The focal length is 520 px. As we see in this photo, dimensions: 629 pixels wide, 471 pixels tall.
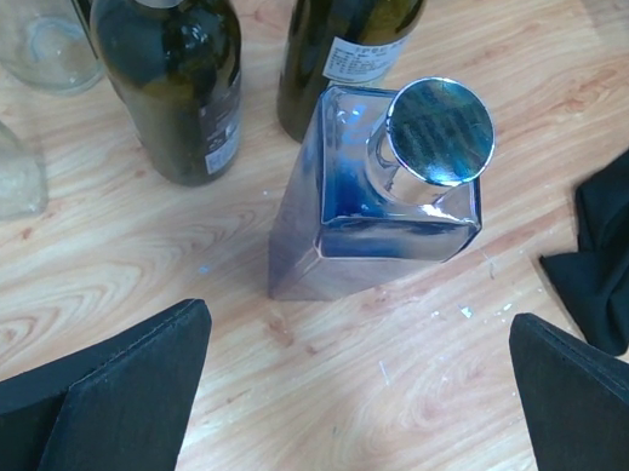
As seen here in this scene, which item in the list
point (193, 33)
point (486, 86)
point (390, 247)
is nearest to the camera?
point (390, 247)

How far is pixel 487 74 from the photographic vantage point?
1.678ft

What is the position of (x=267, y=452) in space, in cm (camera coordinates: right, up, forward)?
(-3.7, -17.4, 41.9)

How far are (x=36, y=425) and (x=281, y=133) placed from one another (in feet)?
1.35

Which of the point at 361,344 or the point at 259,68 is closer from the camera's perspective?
the point at 361,344

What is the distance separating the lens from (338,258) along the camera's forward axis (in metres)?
0.20

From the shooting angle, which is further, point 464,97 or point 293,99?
point 293,99

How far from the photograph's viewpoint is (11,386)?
8.9 centimetres

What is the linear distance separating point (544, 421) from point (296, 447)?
341 mm

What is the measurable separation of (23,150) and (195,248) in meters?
0.14

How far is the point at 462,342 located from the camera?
0.46 meters

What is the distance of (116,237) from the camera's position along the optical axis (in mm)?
433

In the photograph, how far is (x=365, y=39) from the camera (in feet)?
0.98

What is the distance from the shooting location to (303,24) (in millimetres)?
317

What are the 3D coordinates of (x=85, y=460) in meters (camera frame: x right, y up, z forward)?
(-0.037, -0.037, 0.088)

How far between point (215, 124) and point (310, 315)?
187 millimetres

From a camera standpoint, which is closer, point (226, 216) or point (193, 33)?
point (193, 33)

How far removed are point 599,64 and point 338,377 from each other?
1.390 ft

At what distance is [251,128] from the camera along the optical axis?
466 millimetres

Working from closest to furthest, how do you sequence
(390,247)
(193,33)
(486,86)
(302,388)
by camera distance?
(390,247) < (193,33) < (302,388) < (486,86)

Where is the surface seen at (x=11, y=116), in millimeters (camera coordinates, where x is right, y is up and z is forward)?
(-240, 94, 439)

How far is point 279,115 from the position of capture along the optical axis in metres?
0.46

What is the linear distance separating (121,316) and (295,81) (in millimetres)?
226
